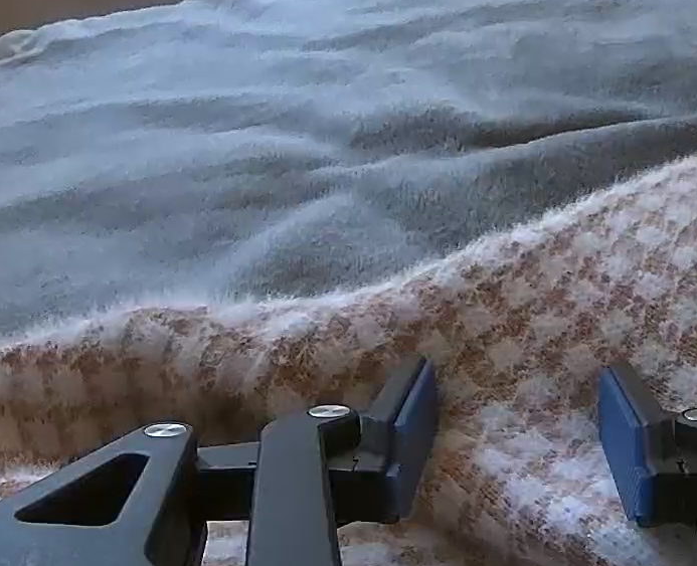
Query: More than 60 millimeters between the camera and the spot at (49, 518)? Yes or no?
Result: Yes
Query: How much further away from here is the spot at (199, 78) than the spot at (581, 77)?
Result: 94 millimeters
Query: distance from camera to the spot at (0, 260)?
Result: 298 millimeters
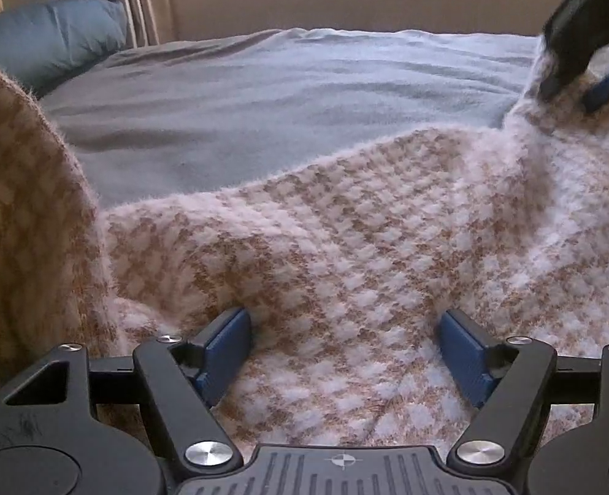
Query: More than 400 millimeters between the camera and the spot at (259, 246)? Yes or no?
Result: No
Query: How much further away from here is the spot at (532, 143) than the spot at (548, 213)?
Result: 51 millimeters
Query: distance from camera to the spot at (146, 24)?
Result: 1279 millimeters
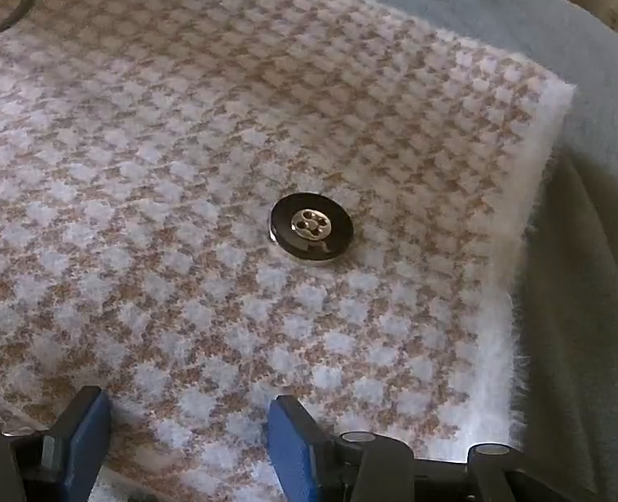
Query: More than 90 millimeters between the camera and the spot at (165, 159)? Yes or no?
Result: Yes
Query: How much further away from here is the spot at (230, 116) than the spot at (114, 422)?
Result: 94 millimeters
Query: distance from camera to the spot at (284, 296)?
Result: 193 millimeters
